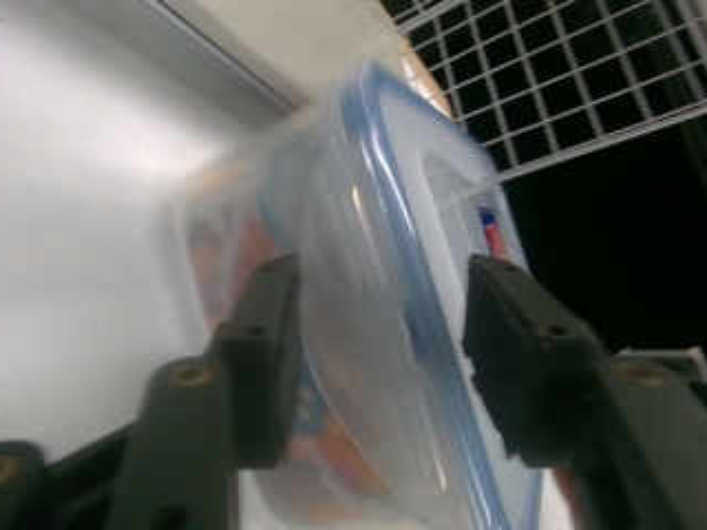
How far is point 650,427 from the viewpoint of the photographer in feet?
0.192

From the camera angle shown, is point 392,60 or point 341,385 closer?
point 341,385

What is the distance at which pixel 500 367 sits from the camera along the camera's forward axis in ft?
0.287

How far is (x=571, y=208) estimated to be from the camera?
120.1cm

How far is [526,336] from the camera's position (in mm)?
78

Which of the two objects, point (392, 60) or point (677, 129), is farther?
point (677, 129)

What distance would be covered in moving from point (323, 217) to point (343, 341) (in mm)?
27

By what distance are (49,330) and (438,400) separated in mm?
84

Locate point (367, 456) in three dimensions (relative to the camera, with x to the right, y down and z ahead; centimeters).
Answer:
(0.3, 4.2, 10.6)

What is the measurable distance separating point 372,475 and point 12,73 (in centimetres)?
12.5

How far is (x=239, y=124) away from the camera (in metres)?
0.183

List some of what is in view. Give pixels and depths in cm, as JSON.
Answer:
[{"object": "box", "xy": [354, 221], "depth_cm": 9.7}]

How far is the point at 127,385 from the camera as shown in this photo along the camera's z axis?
0.114 metres

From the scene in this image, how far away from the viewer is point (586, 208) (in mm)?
1188

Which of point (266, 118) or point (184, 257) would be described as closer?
point (184, 257)

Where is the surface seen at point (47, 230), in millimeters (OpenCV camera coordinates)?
(-70, -8, 106)

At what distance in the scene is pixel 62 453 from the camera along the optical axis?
0.320 ft

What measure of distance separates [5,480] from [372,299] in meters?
0.065
